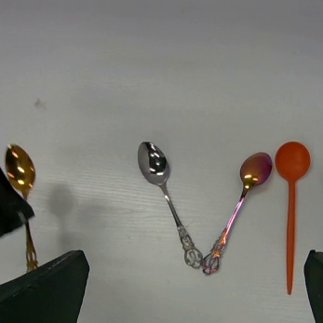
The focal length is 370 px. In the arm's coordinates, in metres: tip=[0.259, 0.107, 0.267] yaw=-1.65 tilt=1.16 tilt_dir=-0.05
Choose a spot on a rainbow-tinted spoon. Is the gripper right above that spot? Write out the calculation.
Rainbow-tinted spoon: at (238, 205)
Spot straight below the gripper: (216, 298)
Offset right in the picture ~ 0.028 m
Offset up in the picture ~ 0.106 m
Picture right, in the arm's axes = (cos(yaw), sin(yaw)) = (cos(-1.65), sin(-1.65)) = (-0.079, -0.997)
Picture up, in the arm's axes = (-sin(yaw), cos(yaw)) = (0.997, -0.079)
Move = offset right * picture right + offset up * picture up = 0.028 * (-0.079, -0.997) + 0.106 * (0.997, -0.079) = (0.103, -0.036) m
Target = tip + move = (0.259, 0.107) + (0.103, -0.036) = (0.362, 0.071) m
Distance to move = sqrt(0.103**2 + (-0.036)**2) = 0.109 m
Lined up (within 0.02 m)? 0.109 >= 0.02, so no
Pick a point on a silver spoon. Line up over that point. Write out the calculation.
Silver spoon: at (164, 196)
Spot straight below the gripper: (216, 298)
Offset right in the picture ~ -0.061 m
Offset up in the picture ~ 0.121 m
Picture right, in the arm's axes = (cos(yaw), sin(yaw)) = (cos(-1.65), sin(-1.65)) = (-0.079, -0.997)
Picture up, in the arm's axes = (-sin(yaw), cos(yaw)) = (0.997, -0.079)
Move = offset right * picture right + offset up * picture up = -0.061 * (-0.079, -0.997) + 0.121 * (0.997, -0.079) = (0.125, 0.051) m
Target = tip + move = (0.259, 0.107) + (0.125, 0.051) = (0.384, 0.158) m
Distance to move = sqrt(0.125**2 + 0.051**2) = 0.135 m
Lined up before the move (within 0.02 m)? 0.135 >= 0.02, so no
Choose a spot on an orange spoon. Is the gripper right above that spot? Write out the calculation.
Orange spoon: at (290, 209)
Spot straight below the gripper: (216, 298)
Offset right in the picture ~ 0.088 m
Offset up in the picture ~ 0.098 m
Picture right, in the arm's axes = (cos(yaw), sin(yaw)) = (cos(-1.65), sin(-1.65)) = (-0.079, -0.997)
Picture up, in the arm's axes = (-sin(yaw), cos(yaw)) = (0.997, -0.079)
Move = offset right * picture right + offset up * picture up = 0.088 * (-0.079, -0.997) + 0.098 * (0.997, -0.079) = (0.091, -0.095) m
Target = tip + move = (0.259, 0.107) + (0.091, -0.095) = (0.350, 0.012) m
Distance to move = sqrt(0.091**2 + (-0.095)**2) = 0.132 m
Lined up (within 0.02 m)? 0.132 >= 0.02, so no
